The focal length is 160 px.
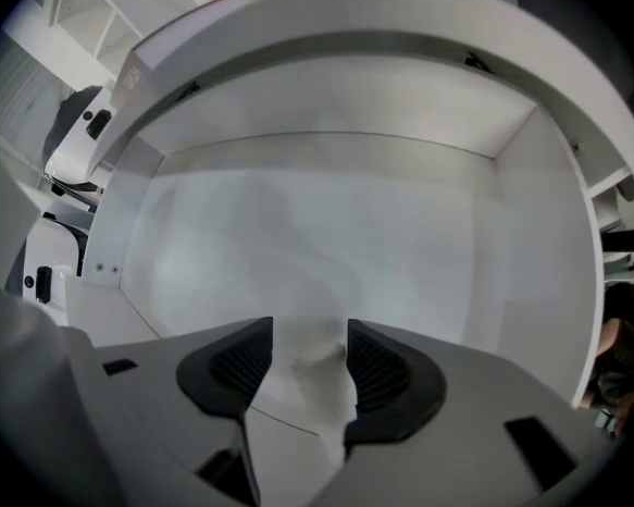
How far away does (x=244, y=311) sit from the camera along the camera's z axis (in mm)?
138

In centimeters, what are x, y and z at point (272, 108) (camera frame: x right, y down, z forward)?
(-5.4, -17.4, 15.2)

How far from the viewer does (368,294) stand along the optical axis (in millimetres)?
130

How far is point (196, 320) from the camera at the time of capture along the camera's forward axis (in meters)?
0.140

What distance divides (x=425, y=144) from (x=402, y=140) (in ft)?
0.101

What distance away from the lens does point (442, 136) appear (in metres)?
0.145

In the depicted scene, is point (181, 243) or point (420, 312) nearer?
point (420, 312)

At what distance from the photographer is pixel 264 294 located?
13.9 centimetres

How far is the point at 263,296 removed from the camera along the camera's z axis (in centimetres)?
13.9

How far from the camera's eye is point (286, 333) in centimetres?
13.0

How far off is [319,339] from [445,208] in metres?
0.172

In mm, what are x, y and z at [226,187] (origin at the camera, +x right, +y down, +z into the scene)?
(-110, -79, 175)

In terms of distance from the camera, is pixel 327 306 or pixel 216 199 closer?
pixel 327 306

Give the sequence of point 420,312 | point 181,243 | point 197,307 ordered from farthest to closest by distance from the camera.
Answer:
point 181,243 > point 197,307 > point 420,312

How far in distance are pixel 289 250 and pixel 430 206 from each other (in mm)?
144

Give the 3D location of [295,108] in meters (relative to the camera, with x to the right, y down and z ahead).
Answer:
(-0.025, -0.170, 0.151)

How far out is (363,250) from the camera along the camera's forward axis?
0.139 m

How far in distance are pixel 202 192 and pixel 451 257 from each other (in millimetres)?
290

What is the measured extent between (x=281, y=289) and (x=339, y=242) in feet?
0.216

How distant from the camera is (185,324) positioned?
0.140 m

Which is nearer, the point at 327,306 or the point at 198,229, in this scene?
the point at 327,306

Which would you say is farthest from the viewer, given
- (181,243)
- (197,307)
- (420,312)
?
(181,243)

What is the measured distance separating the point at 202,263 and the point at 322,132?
21.4 cm
